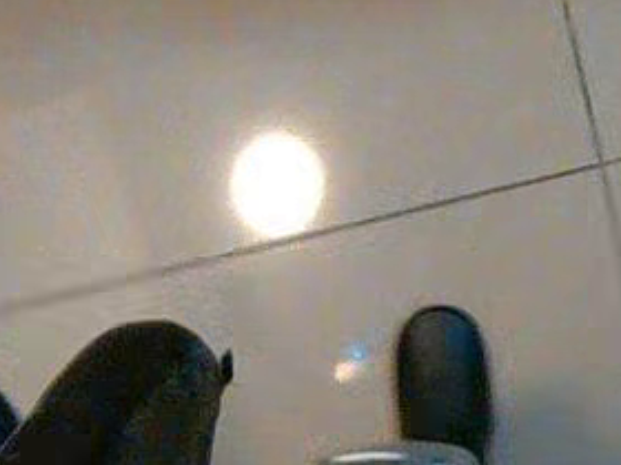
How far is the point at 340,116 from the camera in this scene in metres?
0.641

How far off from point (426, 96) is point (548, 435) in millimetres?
255

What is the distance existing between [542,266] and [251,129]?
0.740 feet

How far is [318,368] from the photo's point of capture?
0.661m

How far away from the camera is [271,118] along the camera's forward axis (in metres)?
0.650

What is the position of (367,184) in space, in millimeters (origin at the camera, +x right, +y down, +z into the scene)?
(41, -32, 637)

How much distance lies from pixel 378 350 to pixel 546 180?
0.561 ft

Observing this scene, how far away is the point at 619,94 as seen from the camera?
0.603 m

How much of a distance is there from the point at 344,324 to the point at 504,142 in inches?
6.76

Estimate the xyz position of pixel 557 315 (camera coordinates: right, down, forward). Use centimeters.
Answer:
(17.2, 5.8, 61.1)

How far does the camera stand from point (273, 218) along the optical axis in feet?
2.136

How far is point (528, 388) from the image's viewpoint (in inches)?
24.36

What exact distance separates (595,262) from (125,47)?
36.2cm

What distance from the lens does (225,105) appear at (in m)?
0.656

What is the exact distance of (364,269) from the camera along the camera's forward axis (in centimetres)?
64.0

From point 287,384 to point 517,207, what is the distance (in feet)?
0.698

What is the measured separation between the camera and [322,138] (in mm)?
644

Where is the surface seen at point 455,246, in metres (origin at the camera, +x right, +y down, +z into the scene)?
(0.102, 0.011, 0.627)
